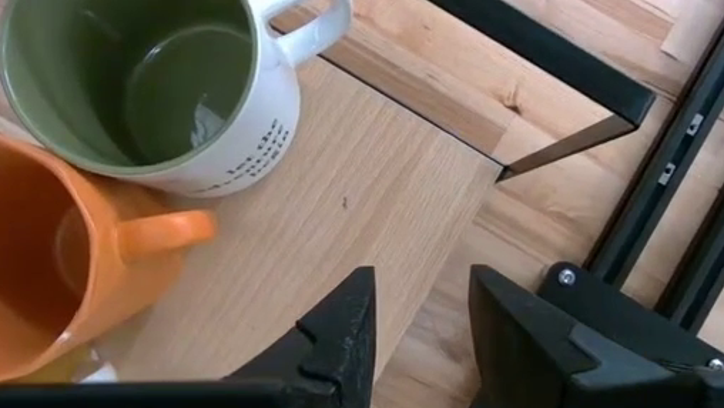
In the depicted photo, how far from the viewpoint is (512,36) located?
4.79 inches

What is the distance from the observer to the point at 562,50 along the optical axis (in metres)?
0.121

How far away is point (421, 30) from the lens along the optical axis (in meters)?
0.306

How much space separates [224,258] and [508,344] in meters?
0.206

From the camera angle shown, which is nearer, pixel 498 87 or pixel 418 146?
pixel 418 146

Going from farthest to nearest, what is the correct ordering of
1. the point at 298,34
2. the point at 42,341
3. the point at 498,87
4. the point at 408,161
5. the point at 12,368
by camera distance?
the point at 498,87, the point at 408,161, the point at 298,34, the point at 42,341, the point at 12,368

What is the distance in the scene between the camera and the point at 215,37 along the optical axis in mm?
254

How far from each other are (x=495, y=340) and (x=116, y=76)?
234mm

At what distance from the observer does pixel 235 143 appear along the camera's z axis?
18.4 centimetres

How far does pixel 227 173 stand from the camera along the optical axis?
0.207 metres

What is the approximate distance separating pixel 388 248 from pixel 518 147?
0.116 meters

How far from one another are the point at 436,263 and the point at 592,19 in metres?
0.198

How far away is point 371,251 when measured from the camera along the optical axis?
25.6 centimetres

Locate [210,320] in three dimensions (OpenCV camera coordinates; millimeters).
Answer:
(-83, 64, 257)

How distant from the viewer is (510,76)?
0.302 meters

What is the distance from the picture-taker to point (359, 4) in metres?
0.308

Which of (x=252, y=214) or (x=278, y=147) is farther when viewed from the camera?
(x=252, y=214)

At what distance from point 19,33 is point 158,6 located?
0.209ft

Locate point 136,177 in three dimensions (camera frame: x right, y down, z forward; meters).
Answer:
(-0.082, -0.010, 0.173)

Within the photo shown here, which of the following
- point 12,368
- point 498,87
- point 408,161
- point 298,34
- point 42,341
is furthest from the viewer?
point 498,87

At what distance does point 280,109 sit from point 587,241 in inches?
8.42

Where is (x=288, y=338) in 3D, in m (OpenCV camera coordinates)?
(-0.011, 0.020, 0.070)
